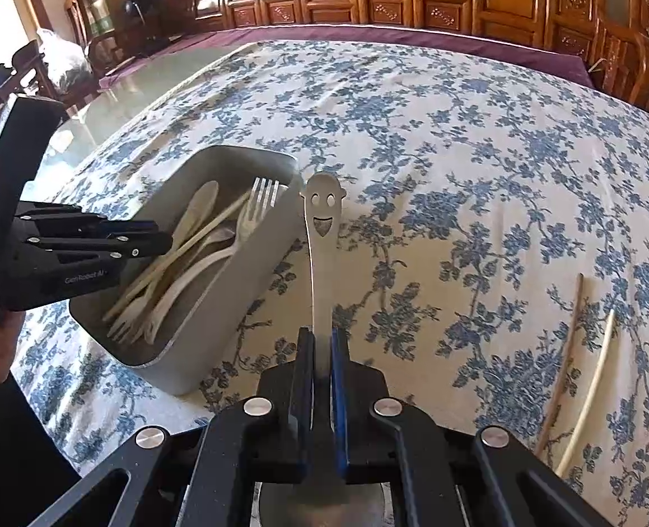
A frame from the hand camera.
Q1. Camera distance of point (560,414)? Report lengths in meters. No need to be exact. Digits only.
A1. 0.17

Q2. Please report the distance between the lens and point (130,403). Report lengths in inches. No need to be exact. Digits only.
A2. 9

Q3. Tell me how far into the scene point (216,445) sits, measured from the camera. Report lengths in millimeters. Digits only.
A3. 65

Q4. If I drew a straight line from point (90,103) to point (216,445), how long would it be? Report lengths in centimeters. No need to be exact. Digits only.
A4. 102

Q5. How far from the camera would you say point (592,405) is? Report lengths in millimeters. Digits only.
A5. 170

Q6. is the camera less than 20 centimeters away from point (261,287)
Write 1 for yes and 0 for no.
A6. 0

